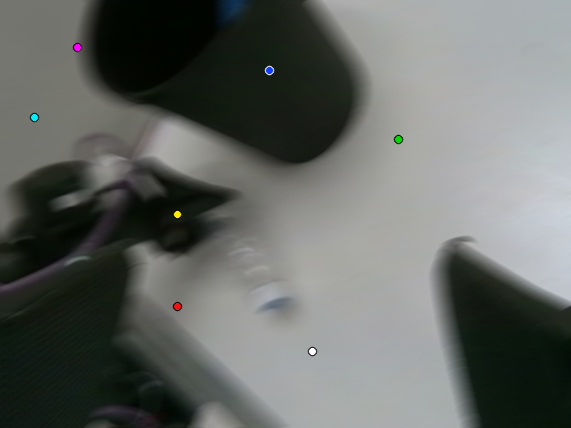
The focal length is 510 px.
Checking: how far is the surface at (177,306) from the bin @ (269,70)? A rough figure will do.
395 mm

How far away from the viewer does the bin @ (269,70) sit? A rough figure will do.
507 mm

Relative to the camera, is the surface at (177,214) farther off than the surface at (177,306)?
no

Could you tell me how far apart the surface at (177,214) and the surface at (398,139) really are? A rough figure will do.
282 mm

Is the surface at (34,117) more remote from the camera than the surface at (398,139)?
yes

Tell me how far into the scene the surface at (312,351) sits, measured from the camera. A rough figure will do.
619 mm

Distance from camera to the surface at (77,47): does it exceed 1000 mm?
no

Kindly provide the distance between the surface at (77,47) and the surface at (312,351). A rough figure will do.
583 mm

